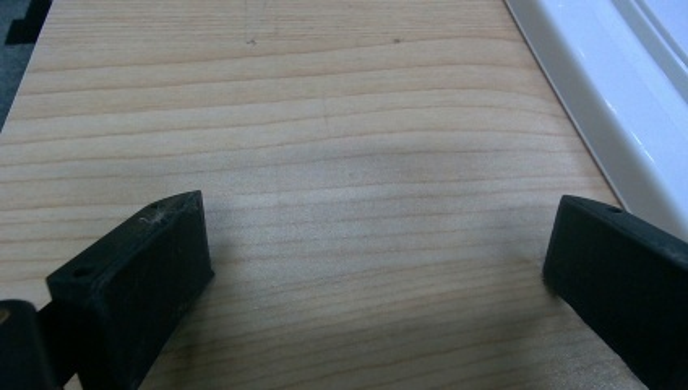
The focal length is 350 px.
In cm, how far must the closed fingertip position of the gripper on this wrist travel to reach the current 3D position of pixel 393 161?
1.8

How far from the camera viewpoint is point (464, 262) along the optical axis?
0.097 meters

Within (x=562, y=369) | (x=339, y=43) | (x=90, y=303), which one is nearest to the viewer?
(x=90, y=303)

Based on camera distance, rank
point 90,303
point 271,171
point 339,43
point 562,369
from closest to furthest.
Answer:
point 90,303, point 562,369, point 271,171, point 339,43

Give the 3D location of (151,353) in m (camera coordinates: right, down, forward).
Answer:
(-0.037, 0.031, 0.067)

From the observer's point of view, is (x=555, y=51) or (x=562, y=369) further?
(x=555, y=51)

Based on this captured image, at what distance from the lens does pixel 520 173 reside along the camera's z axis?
10.9 cm

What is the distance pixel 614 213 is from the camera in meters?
0.069

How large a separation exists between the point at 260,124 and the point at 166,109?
33mm

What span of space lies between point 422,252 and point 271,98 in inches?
2.80

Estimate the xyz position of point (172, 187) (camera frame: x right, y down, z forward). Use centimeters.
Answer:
(-5.1, -0.2, 10.6)

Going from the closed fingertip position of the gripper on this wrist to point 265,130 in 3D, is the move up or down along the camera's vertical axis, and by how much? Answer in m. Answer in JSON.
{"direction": "up", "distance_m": 0.027}

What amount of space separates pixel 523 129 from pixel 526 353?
0.069 meters

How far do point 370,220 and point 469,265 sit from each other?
30 millimetres

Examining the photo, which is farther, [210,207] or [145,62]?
[145,62]

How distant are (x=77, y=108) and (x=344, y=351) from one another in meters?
0.118

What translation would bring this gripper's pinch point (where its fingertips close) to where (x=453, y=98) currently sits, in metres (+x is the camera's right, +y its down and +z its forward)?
(0.028, -0.040, 0.008)

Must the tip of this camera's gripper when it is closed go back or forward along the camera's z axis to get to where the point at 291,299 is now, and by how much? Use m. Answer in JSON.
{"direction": "back", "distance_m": 0.020}

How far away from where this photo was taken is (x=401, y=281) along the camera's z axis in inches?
3.72

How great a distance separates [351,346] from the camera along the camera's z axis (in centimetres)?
8.8

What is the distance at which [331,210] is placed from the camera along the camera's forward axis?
0.338ft

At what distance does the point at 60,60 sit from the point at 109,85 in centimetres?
2.4

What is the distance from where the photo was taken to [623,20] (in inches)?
5.12

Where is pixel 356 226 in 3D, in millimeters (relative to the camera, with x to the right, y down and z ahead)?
(4, 9, 101)

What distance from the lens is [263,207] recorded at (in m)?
0.103

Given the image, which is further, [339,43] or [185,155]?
[339,43]

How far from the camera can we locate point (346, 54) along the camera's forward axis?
129 mm
